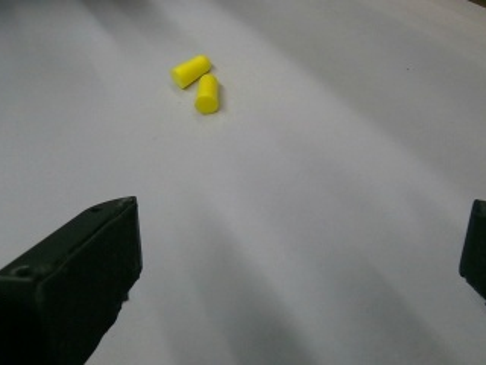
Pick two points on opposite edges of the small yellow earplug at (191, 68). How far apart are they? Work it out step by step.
Real size ≈ 2.5 cm
Edge pixels: (174, 81), (206, 58)
Size in pixels = √((206 - 174)² + (81 - 58)²) = 39 px
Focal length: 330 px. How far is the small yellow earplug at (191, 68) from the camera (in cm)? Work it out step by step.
Distance from the camera = focal length · real size / size in pixels = 330 · 2.5 / 39 = 21.2 cm
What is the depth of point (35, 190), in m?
0.17
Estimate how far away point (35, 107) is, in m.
0.21
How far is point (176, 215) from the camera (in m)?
0.15
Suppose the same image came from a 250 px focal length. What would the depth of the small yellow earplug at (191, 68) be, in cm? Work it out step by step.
Distance from the camera = focal length · real size / size in pixels = 250 · 2.5 / 39 = 16.0 cm
